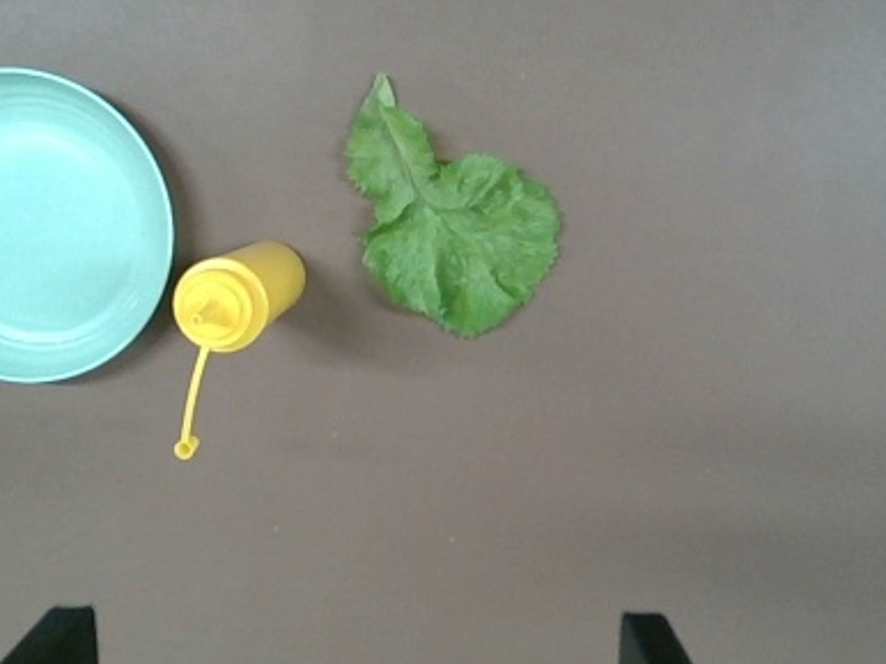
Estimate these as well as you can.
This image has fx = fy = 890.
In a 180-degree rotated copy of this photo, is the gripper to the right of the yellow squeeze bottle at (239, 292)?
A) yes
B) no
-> B) no
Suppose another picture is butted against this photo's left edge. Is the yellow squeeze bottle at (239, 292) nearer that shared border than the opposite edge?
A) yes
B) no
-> A) yes
